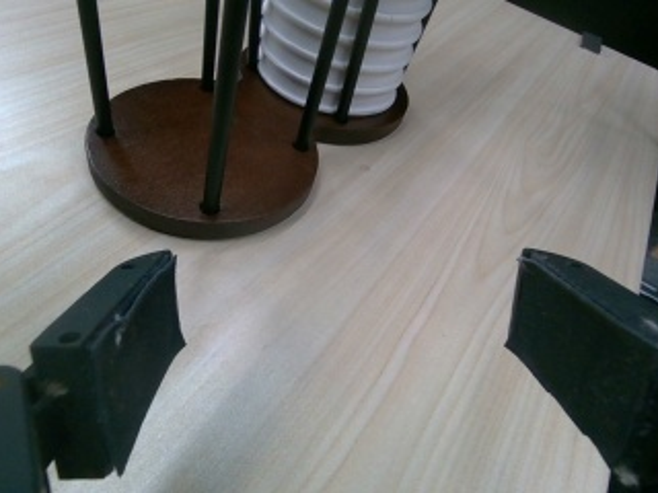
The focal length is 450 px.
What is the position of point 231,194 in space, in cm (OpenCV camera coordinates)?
(-4.2, -2.3, 19.1)

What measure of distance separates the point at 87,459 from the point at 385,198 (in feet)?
0.625

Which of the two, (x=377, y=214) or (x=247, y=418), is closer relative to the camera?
(x=247, y=418)

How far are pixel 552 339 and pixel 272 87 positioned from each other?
0.682 feet

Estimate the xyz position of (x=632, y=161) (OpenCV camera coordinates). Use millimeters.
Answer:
(220, -62, 336)

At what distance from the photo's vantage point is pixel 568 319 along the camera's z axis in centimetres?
8.0

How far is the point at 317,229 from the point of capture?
0.207m

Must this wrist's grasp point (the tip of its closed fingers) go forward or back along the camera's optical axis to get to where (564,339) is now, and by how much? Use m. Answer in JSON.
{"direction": "back", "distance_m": 0.032}

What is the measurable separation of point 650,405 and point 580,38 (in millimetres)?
536

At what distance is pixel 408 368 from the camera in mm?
173

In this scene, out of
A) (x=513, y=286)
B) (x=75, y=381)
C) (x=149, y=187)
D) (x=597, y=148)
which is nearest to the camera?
(x=75, y=381)

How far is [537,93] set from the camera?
1.208 ft

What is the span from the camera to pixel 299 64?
0.232 m

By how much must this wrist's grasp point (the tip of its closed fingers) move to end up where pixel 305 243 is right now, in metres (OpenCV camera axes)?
(-0.014, -0.009, 0.086)

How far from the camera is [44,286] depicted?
0.153 m

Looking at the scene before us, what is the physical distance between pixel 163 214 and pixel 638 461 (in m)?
0.160

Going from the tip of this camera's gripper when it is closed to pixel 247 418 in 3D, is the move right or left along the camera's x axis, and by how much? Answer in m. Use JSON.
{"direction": "left", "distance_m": 0.029}

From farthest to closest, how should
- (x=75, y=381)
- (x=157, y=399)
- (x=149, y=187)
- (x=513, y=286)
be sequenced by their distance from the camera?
(x=513, y=286)
(x=149, y=187)
(x=157, y=399)
(x=75, y=381)

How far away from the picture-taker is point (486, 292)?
8.27 inches

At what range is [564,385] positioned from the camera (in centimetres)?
8.2

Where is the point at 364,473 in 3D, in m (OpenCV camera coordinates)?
(0.011, 0.073, 0.144)

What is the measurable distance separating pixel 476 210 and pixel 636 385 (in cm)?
18.9

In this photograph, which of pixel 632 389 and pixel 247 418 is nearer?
pixel 632 389

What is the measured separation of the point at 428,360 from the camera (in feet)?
0.584

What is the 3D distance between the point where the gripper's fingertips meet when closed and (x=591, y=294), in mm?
55

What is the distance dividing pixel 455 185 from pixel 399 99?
6.7cm

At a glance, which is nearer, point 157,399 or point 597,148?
point 157,399
